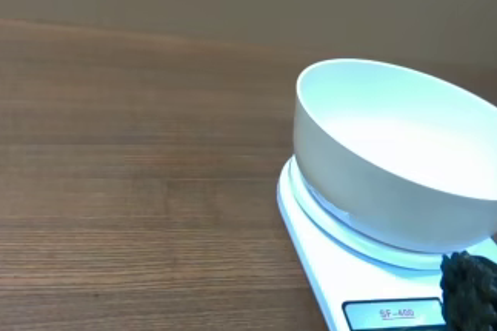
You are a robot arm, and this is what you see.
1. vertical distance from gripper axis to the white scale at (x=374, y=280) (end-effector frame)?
Looks like 6.3 inches down.
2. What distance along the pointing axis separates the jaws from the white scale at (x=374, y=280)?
The white scale at (x=374, y=280) is 6.0 inches ahead.
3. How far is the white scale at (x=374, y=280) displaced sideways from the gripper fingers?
Roughly 3.6 inches to the right for the white scale at (x=374, y=280).
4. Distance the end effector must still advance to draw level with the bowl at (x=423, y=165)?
The bowl at (x=423, y=165) is 10.2 inches ahead.
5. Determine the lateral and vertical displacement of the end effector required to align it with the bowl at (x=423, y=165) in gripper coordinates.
The alignment correction needed for the bowl at (x=423, y=165) in the gripper's frame is 6.2 inches to the right and 5.8 inches down.
